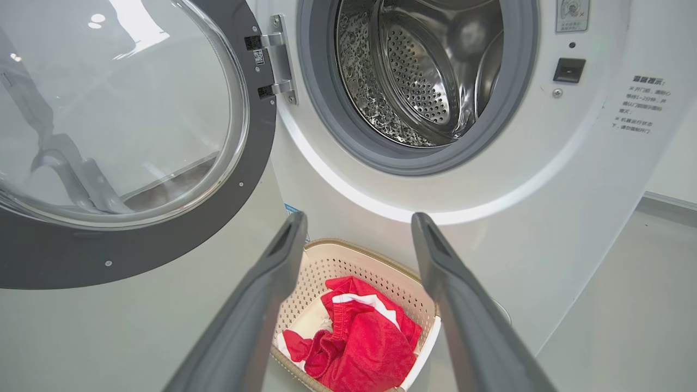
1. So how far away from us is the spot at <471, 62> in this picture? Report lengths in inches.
23.0 in
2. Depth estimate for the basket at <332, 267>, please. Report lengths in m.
0.546 m
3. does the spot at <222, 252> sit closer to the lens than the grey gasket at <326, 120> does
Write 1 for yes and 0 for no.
0
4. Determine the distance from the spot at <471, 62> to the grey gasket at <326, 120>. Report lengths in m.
0.375 m
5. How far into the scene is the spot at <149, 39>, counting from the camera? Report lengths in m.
0.300 m
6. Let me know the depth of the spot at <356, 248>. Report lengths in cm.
50.5 cm
